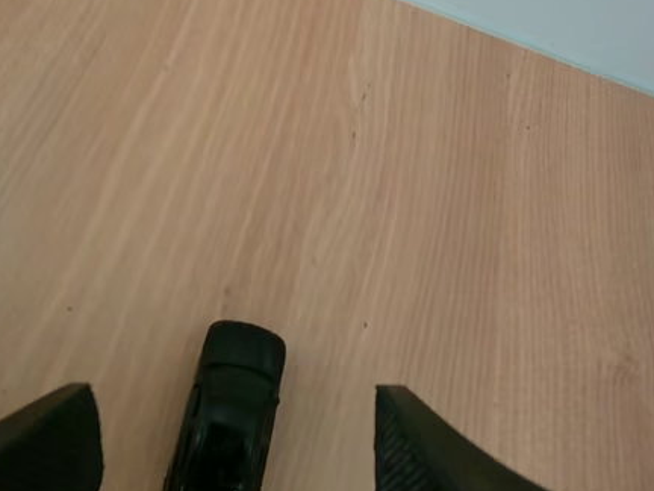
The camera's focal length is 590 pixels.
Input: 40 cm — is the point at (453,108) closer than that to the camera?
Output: Yes
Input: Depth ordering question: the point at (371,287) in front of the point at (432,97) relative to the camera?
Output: Yes
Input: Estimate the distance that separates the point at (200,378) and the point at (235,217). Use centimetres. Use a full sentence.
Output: The Euclidean distance from the point at (200,378) to the point at (235,217) measures 6.9 cm.
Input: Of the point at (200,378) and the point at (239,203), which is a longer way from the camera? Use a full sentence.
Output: Of the point at (200,378) and the point at (239,203), the camera is farther from the point at (239,203).
